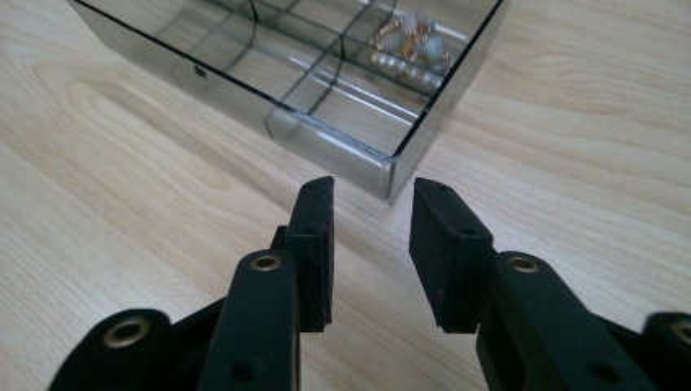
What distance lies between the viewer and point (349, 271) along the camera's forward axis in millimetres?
149

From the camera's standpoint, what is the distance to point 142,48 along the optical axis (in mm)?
169

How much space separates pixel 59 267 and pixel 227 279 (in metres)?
0.08

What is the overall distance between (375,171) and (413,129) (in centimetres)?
2.2

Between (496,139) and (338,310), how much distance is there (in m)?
0.11

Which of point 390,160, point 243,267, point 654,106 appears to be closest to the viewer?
point 243,267

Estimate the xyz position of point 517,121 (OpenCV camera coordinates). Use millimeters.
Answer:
(87, -37, 178)

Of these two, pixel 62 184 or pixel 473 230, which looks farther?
pixel 62 184

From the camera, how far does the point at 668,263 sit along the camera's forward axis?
145 mm

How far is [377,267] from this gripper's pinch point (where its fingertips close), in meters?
0.04

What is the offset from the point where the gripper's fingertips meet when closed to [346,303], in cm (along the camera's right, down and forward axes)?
(-0.8, 3.7, 3.1)

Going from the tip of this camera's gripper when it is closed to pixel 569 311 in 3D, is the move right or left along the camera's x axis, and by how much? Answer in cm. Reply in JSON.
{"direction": "right", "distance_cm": 2.8}

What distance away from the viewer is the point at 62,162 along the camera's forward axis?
18.1 centimetres

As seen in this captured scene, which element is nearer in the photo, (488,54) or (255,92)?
(255,92)

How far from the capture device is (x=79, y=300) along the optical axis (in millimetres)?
149

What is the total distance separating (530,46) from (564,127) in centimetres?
5.7

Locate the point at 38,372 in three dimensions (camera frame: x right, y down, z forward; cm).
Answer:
(-12.0, 6.9, 13.8)

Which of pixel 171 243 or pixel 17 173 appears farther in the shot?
pixel 17 173

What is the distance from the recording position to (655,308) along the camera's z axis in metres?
0.14

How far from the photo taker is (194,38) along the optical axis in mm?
215

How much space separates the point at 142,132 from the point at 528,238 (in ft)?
0.64

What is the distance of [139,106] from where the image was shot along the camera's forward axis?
0.20 meters

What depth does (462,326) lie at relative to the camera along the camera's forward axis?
3.11 inches

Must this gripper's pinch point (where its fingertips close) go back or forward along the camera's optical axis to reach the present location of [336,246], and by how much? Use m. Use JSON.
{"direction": "forward", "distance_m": 0.041}

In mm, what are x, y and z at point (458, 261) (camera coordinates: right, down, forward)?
(24, 14, 74)

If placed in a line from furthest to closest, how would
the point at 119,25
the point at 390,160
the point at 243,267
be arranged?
the point at 119,25
the point at 390,160
the point at 243,267

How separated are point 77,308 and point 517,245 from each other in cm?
18.8
